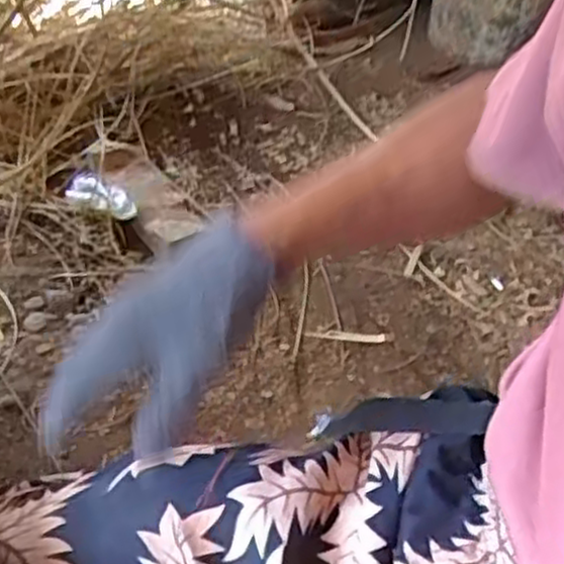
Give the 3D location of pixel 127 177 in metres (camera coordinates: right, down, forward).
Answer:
(-0.251, -0.170, 1.243)

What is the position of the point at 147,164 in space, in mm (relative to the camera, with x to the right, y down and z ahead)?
(-235, -205, 1328)

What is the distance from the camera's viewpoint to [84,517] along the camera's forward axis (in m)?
0.536

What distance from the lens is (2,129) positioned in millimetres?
1316

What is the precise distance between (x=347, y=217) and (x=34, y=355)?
66.2cm

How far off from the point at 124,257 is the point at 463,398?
719 mm

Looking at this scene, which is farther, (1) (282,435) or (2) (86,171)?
(2) (86,171)

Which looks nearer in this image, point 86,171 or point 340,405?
point 340,405

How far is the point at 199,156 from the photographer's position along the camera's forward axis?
4.660ft

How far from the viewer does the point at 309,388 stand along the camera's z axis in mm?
1014

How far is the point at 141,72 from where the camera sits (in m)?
1.500

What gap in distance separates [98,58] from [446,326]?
0.824 meters

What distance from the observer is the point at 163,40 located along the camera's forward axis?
155.3 cm

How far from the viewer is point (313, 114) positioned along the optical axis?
1538 mm

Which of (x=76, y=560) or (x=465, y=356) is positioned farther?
(x=465, y=356)

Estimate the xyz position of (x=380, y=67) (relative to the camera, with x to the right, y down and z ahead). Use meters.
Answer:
(0.212, -0.463, 1.655)

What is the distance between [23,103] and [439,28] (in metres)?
0.904

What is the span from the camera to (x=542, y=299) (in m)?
1.159

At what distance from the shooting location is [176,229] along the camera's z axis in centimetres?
115.3

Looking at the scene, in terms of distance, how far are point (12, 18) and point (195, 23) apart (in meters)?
0.427

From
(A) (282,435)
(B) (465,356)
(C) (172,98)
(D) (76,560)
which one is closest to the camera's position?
(D) (76,560)

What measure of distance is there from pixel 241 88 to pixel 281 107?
0.093 meters

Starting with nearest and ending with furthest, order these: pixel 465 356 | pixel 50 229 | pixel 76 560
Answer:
pixel 76 560 → pixel 465 356 → pixel 50 229
